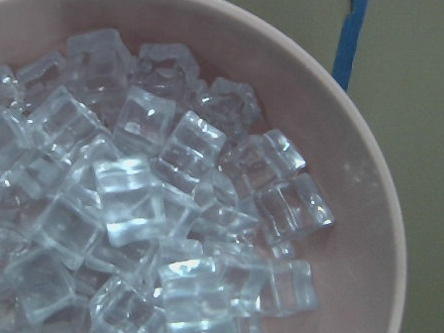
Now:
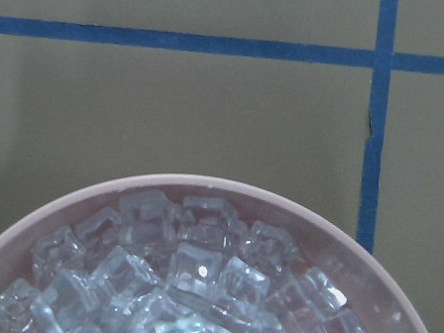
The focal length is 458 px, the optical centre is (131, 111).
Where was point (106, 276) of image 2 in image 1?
[45, 119]
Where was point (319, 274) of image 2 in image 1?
[280, 137]
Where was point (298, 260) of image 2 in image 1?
[259, 121]
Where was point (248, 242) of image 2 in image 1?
[206, 99]
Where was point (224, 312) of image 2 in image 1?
[173, 168]
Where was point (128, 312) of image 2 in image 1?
[67, 161]
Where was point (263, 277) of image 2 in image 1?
[218, 135]
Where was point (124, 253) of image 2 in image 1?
[68, 94]
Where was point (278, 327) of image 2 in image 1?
[230, 191]
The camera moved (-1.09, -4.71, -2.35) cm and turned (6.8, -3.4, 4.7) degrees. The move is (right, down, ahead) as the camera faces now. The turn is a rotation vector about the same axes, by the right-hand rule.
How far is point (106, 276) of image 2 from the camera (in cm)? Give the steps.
Match in image 1: (45, 119)
Lens distortion: small
With the camera's turn undone = (45, 119) rotated by (-6.8, 3.4, -4.7) degrees = (75, 179)
Parallax in y = 179 - 276 = -97 px
Pixels from centre = 179 - 111 = 68 px
Depth = (focal length · move down - pixels from centre · move ahead) / parallax = (458 · (-4.71) - 68 · (-2.35)) / (-97) = (-2157.18 - (-159.8)) / (-97) = -1997.38 / (-97) = 20.6 cm
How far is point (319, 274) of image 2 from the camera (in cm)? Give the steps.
Match in image 1: (280, 137)
Lens distortion: small
With the camera's turn undone = (280, 137) rotated by (-6.8, 3.4, -4.7) degrees = (317, 179)
Parallax in y = 179 - 274 = -95 px
Pixels from centre = 179 - 111 = 68 px
Depth = (focal length · move down - pixels from centre · move ahead) / parallax = (458 · (-4.71) - 68 · (-2.35)) / (-95) = (-2157.18 - (-159.8)) / (-95) = -1997.38 / (-95) = 21.0 cm
